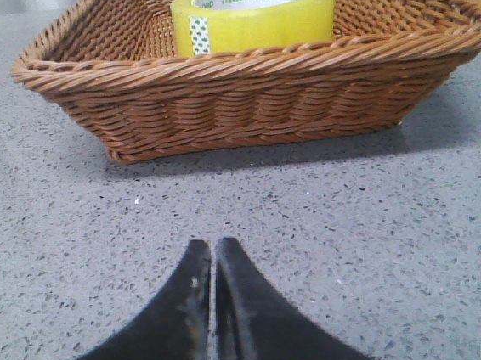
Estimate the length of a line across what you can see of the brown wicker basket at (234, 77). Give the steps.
Physical span: about 20.3 cm
Opposite edges: (12, 73), (450, 73)
Span in pixels = 450 - 12 = 438 px
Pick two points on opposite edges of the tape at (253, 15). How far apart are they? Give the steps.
Physical span: about 10.2 cm
Opposite edges: (173, 23), (333, 6)
Span in pixels = sqrt((333 - 173)^2 + (23 - 6)^2) = 161 px
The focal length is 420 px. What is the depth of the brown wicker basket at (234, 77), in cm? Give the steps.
Distance from the camera = focal length * physical span / span in pixels = 420 * 20.3 / 438 = 19.5 cm
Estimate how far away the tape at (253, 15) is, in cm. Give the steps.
Distance from the camera = focal length * physical span / span in pixels = 420 * 10.2 / 161 = 26.6 cm
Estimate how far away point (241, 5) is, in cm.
31.6
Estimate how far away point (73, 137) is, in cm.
28.2
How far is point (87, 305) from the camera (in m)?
0.167
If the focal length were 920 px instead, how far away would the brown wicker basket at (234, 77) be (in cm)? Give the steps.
Distance from the camera = focal length * physical span / span in pixels = 920 * 20.3 / 438 = 42.6 cm
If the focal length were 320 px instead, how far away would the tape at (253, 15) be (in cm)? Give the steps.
Distance from the camera = focal length * physical span / span in pixels = 320 * 10.2 / 161 = 20.3 cm
